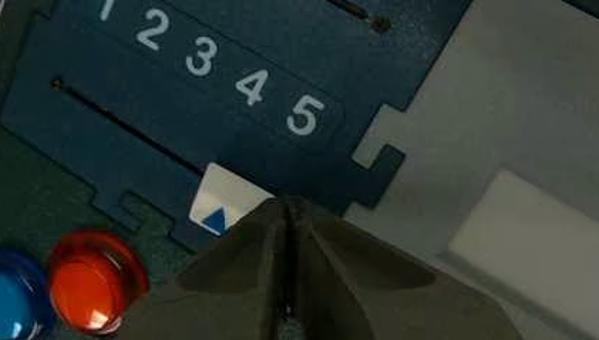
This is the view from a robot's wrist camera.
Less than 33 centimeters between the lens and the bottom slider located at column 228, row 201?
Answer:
Yes
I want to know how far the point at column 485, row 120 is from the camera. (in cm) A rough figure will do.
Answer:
It's 14 centimeters away.
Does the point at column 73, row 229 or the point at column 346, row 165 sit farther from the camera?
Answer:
The point at column 73, row 229, it's more distant.
